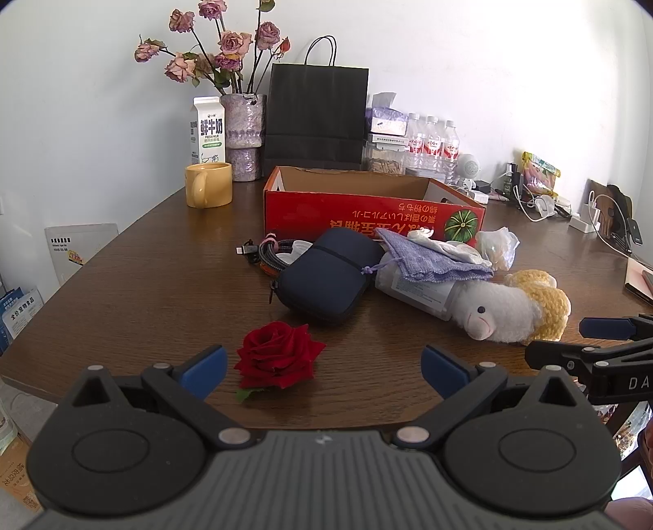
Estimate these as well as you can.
- how far away is the purple drawstring bag at x=429, y=261 from the yellow mug at x=208, y=190
Use a full sentence.
- The estimated distance from the purple drawstring bag at x=429, y=261 to the yellow mug at x=208, y=190 is 0.434 m.
- Report the point-to-point distance between the open red cardboard box at x=367, y=212 and the red rose at x=278, y=355. Use a full sentence.
- The distance from the open red cardboard box at x=367, y=212 to the red rose at x=278, y=355 is 0.272 m.
- What distance separates the open red cardboard box at x=367, y=212 from the camera? Use a full sentence.
- The camera sees the open red cardboard box at x=367, y=212 at a depth of 0.405 m.
- How far away from the viewer does the purple drawstring bag at x=429, y=261 sit? Use a full sentence.
- The purple drawstring bag at x=429, y=261 has a depth from the camera of 0.269 m.
- Find the difference in distance from the camera, the yellow mug at x=208, y=190 versus the red rose at x=278, y=355. Use a full sentence.
- The front-to-back separation from the red rose at x=278, y=355 back to the yellow mug at x=208, y=190 is 0.347 m.
- From this vantage point, how far off is the dark blue pouch at x=331, y=277? Use a full sentence.
- From the viewpoint of this photo, the dark blue pouch at x=331, y=277 is 0.273 m away.
- Find the distance between pixel x=158, y=162 and the camera. Use a full sentence.
- Seen from the camera, pixel x=158, y=162 lies at a depth of 0.824 m.
- Estimate depth: pixel x=347, y=249. Use a full sentence.
- From the viewpoint of this photo, pixel x=347, y=249 is 0.312 m away.
